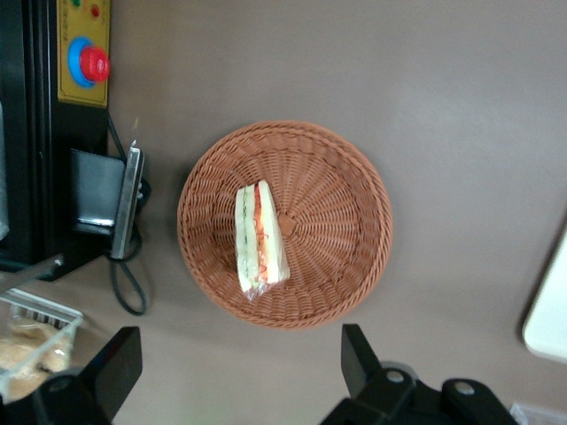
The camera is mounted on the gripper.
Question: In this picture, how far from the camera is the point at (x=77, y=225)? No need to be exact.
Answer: 475 millimetres.

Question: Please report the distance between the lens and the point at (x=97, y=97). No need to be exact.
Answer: 467 millimetres.

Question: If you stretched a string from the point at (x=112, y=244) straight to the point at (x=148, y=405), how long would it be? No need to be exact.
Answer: 339 millimetres.

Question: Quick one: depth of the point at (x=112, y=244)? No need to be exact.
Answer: 472 millimetres.

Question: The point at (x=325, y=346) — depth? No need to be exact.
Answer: 561 millimetres.

